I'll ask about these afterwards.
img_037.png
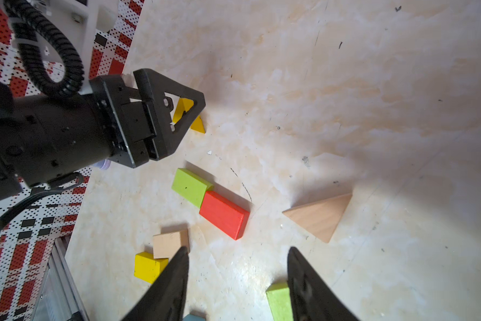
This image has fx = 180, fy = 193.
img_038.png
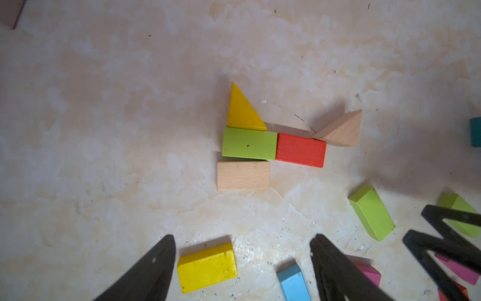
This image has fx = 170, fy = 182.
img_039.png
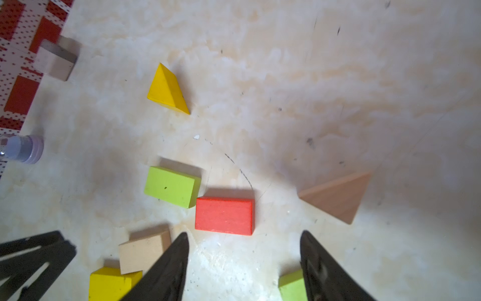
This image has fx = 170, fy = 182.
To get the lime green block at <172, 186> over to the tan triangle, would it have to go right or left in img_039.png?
right
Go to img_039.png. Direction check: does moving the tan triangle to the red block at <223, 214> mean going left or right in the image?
left
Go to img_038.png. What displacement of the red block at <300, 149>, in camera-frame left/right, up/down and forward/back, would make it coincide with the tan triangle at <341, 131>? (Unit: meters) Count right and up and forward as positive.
[0.041, 0.018, -0.009]
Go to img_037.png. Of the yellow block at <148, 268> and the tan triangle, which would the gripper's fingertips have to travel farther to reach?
yellow block
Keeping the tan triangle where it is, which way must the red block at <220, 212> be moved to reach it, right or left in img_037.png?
right
